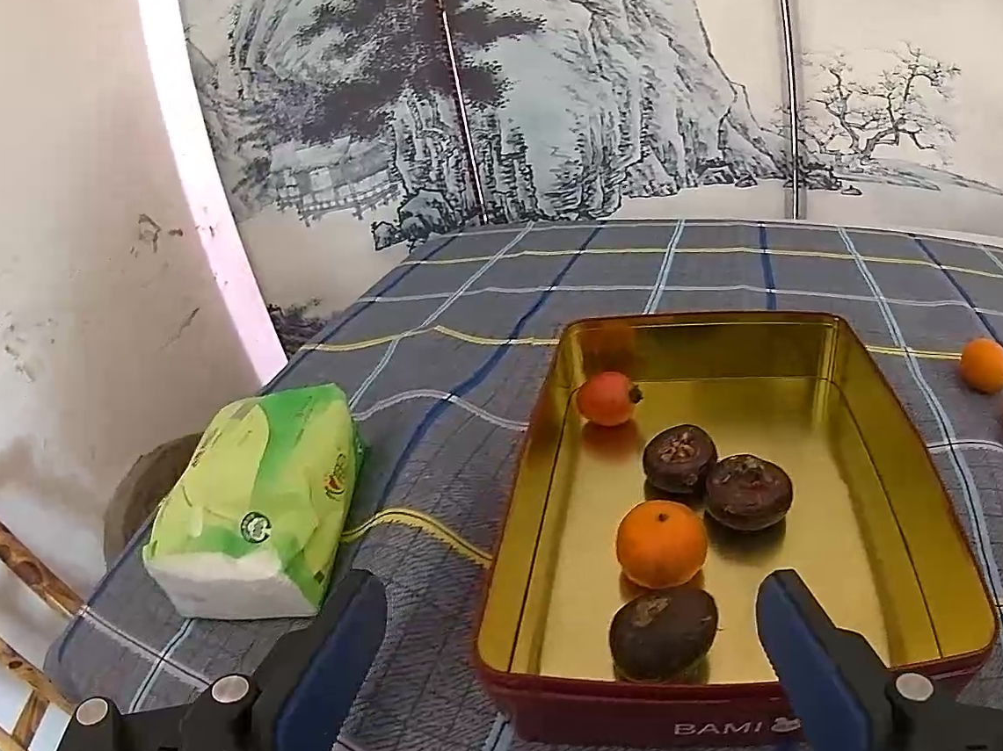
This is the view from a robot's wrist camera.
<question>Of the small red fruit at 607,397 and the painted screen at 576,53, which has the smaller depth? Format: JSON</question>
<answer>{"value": "small red fruit"}</answer>
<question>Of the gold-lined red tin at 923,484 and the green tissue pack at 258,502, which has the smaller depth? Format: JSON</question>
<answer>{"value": "gold-lined red tin"}</answer>
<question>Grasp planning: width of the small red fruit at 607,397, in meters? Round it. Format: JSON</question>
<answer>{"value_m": 0.04}</answer>
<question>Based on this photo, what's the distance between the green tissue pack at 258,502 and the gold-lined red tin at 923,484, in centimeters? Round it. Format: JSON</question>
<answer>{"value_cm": 30}</answer>
